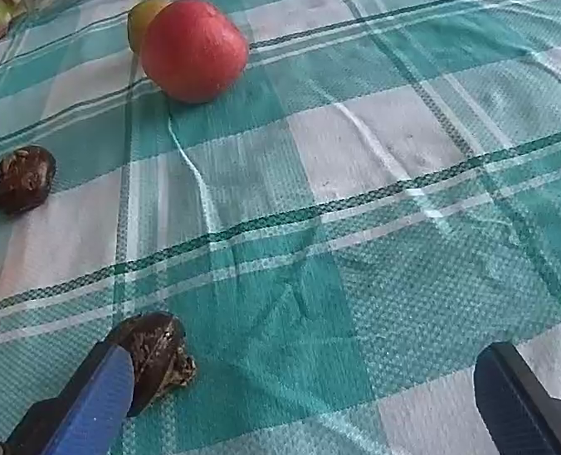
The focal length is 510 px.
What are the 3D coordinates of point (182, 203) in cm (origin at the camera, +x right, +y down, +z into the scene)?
(-5.0, -1.2, 25.6)

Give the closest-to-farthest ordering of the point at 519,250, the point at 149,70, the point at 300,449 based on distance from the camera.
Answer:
the point at 300,449
the point at 519,250
the point at 149,70

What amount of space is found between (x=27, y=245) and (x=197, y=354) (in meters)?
0.137

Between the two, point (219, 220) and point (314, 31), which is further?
point (314, 31)

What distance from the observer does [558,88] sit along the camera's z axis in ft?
0.840

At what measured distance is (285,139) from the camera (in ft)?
0.894

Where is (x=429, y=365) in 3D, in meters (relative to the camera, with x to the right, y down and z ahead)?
(0.052, 0.049, 0.171)

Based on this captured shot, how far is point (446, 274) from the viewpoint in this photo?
0.637 feet

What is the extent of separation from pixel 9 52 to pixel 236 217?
17.32 inches

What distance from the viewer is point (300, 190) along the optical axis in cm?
24.4

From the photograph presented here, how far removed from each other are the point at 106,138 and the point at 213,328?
6.82 inches

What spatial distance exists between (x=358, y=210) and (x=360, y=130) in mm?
57

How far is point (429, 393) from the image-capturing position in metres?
0.164

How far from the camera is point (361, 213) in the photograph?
8.94 inches

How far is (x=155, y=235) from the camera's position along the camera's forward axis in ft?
0.804

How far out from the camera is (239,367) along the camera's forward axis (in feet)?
0.612

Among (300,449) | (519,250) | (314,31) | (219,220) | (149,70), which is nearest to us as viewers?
(300,449)

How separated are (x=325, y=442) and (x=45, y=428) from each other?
0.103m

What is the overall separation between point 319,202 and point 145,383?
11.6 cm

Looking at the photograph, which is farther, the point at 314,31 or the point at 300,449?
the point at 314,31

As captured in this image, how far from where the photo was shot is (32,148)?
291 millimetres

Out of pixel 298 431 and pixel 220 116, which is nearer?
pixel 298 431

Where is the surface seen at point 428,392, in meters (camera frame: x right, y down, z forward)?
(0.051, 0.057, 0.165)
